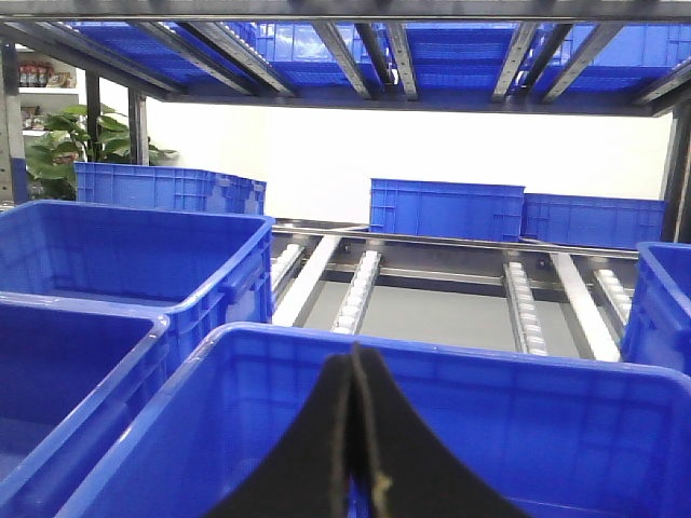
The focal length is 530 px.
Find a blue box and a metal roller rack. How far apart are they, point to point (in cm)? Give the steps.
Blue box: pixel (471, 210), depth ≈ 148.2 cm
Metal roller rack: pixel (435, 261), depth ≈ 116.3 cm
Offset across the image ≈ 20.4 cm
Depth offset = 148.2 − 116.3 = 31.9 cm
Total distance = √(offset across the image² + depth offset²) = √(20.4² + 31.9²) = 37.9 cm
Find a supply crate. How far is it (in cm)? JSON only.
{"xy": [80, 371], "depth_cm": 57.5}
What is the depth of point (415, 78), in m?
1.831
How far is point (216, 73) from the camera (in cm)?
184.4
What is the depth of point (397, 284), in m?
1.159
